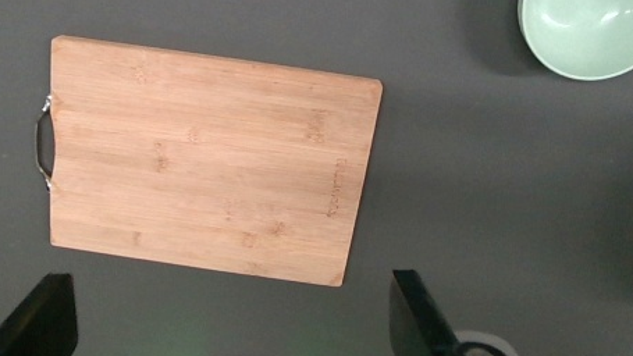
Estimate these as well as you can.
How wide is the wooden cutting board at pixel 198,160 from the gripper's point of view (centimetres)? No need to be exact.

About 33 cm

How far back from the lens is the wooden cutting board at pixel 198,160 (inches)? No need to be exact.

About 22 in

